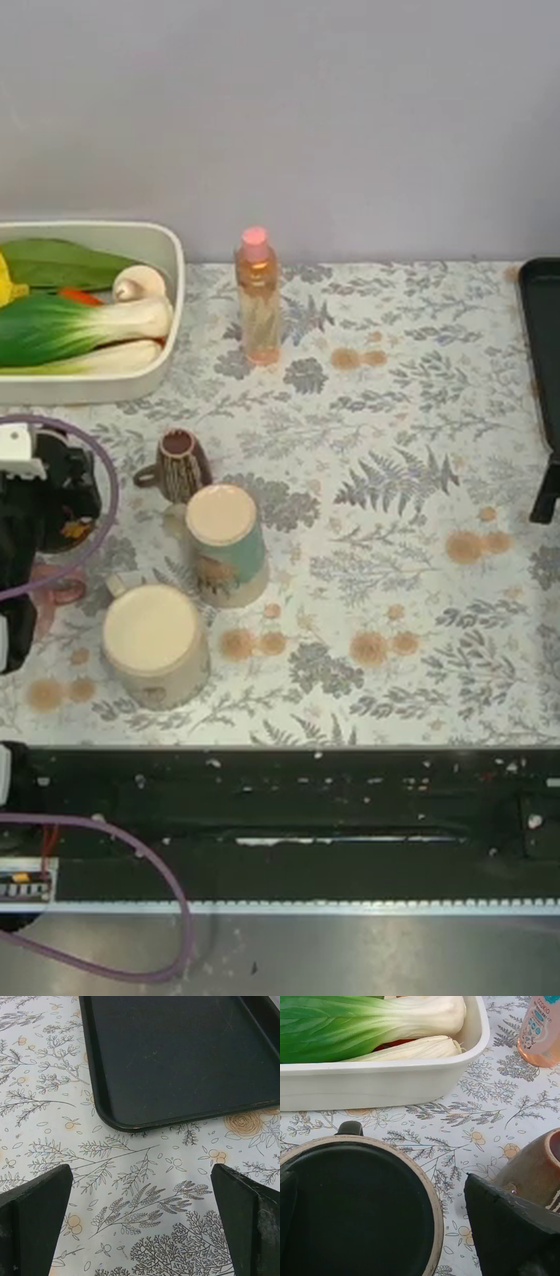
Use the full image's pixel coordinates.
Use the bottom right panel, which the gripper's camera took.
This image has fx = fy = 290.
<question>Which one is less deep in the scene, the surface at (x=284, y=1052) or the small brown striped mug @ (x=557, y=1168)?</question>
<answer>small brown striped mug @ (x=557, y=1168)</answer>
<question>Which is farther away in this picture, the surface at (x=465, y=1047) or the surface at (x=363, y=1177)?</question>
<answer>surface at (x=465, y=1047)</answer>
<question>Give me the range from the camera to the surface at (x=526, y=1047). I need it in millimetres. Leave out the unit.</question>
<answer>393</answer>
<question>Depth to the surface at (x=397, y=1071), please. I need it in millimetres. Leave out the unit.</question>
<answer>260</answer>
